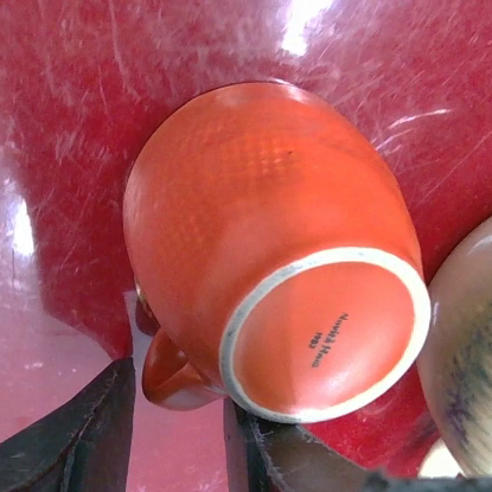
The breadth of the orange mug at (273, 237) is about 2.2 in.
